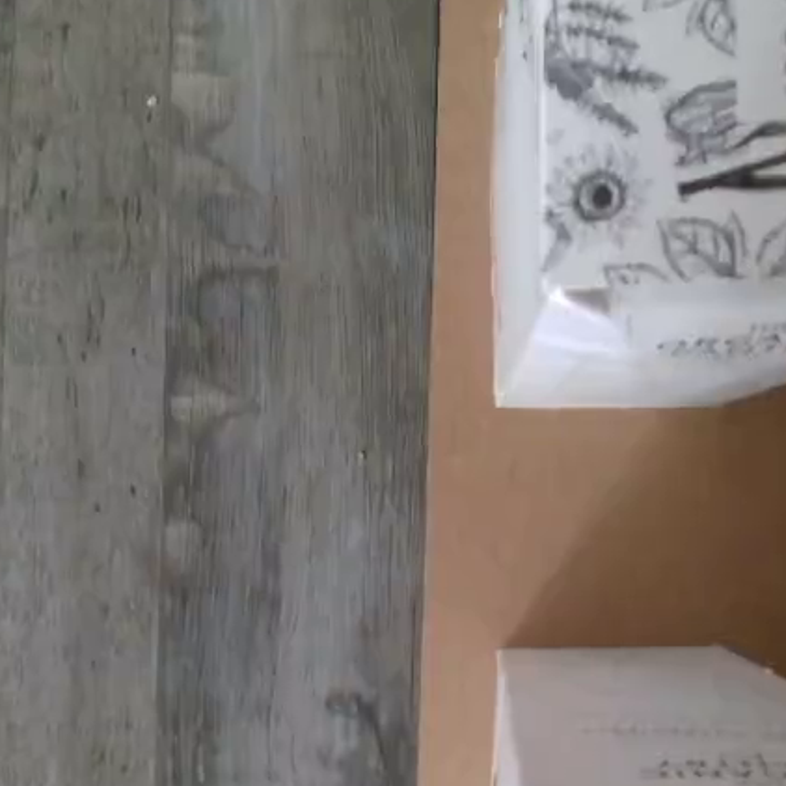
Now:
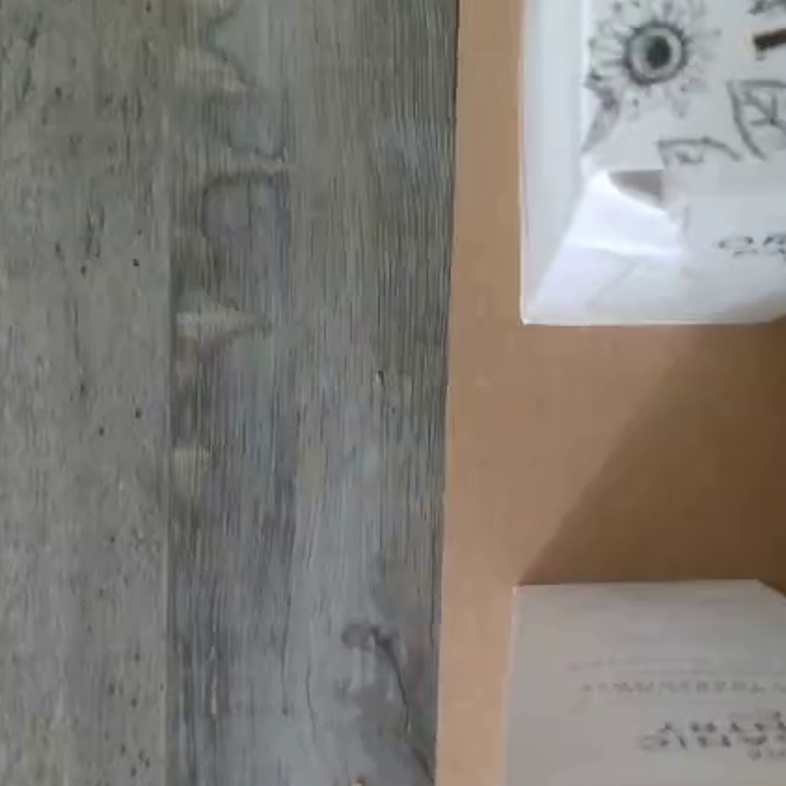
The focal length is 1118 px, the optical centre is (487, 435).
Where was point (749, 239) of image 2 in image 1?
[683, 342]
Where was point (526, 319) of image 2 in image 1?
[499, 403]
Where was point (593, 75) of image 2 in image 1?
[549, 213]
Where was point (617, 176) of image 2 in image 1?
[570, 292]
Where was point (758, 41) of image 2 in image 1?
[682, 188]
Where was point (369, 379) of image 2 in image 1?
[353, 457]
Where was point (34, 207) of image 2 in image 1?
[39, 299]
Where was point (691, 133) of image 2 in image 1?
[629, 259]
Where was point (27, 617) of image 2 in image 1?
[22, 687]
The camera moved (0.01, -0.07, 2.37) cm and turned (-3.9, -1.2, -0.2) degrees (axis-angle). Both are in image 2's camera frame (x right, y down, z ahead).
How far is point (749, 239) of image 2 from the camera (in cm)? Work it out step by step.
Match in image 1: (683, 342)
Lens distortion: small
Without the rotation = (683, 342) rotated by (3.9, 1.2, 0.2) degrees = (709, 265)
Shift in x = 709 − 749 = -40 px
Pixels from centre = 709 − 487 = 222 px
Depth = (focal length × move right − pixels from centre × move ahead) ÷ shift = (1118 × 0.01 − 222 × 2.37) ÷ (-40) = (11.18 − 526.14) ÷ (-40) = -514.96 ÷ (-40) = 12.9 cm
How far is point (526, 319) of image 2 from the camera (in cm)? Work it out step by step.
Match in image 1: (499, 403)
Lens distortion: small
Without the rotation = (499, 403) rotated by (3.9, 1.2, 0.2) degrees = (523, 327)
Shift in y = 327 − 319 = 8 px, too small to triangulate
Depth by eye ≈ 29.6 cm
